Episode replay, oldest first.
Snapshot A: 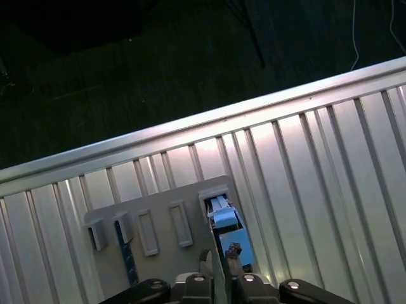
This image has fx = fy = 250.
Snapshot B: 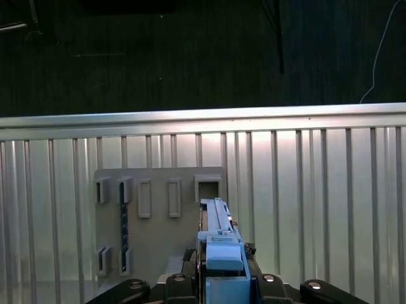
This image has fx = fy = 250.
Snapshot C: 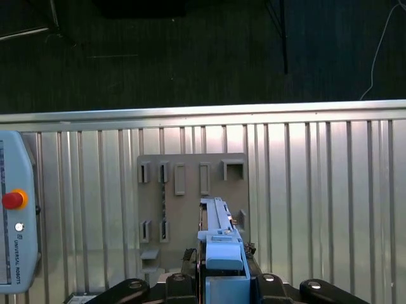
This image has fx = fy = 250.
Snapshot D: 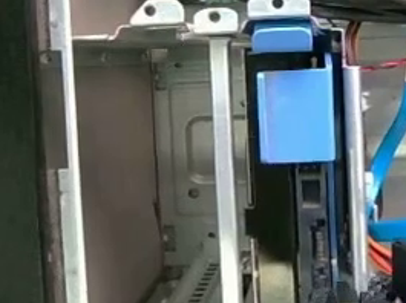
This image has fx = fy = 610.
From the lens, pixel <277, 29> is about 162 mm away.
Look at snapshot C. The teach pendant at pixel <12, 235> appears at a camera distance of 442 mm.
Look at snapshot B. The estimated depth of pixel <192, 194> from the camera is 391 mm.
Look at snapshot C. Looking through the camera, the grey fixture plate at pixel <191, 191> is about 470 mm away.
